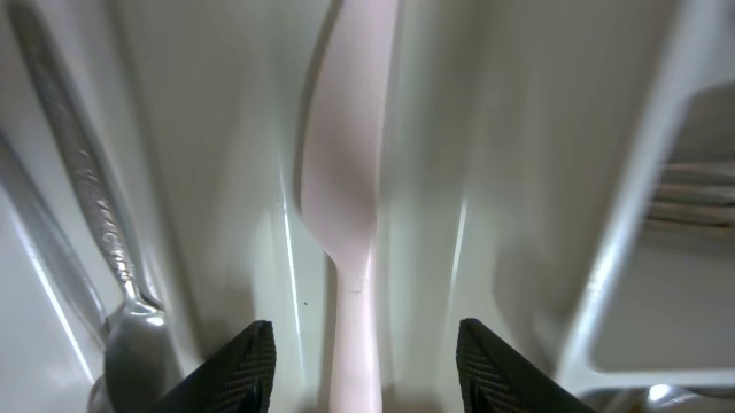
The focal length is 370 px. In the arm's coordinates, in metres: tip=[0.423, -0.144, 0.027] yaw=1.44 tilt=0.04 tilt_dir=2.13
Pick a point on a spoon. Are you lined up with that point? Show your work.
Spoon: pixel (139, 314)
Going straight down, the gripper lands at: (363, 266)
Error right in the image ≈ -0.078 m
Error up in the image ≈ -0.018 m
Image right, in the arm's axes = (cos(yaw), sin(yaw)) = (cos(1.44), sin(1.44)) = (0.130, 0.991)
Image up, in the arm's axes = (-sin(yaw), cos(yaw)) = (-0.991, 0.130)
Move = error right × image right + error up × image up = -0.078 × (0.130, 0.991) + (-0.018) × (-0.991, 0.130) = (0.008, -0.080) m
Goal = tip + move = (0.423, -0.144) + (0.008, -0.080) = (0.431, -0.224) m
Length of the move = √(0.008² + (-0.080)²) = 0.080 m
Lined up (within 0.02 m)? 0.080 ≥ 0.02, so no
